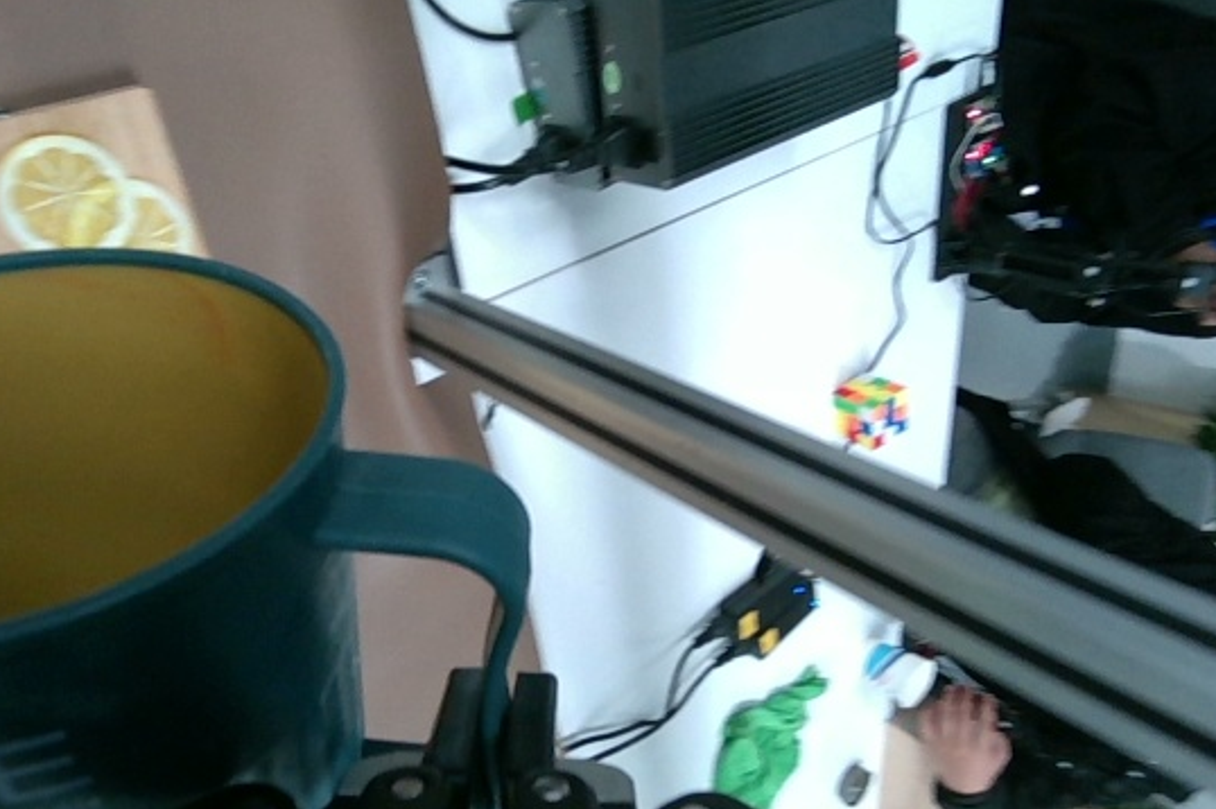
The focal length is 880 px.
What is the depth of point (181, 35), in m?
0.433
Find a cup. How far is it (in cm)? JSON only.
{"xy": [100, 502], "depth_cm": 15.8}
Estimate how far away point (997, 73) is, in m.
0.933
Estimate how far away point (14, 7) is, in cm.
38.8
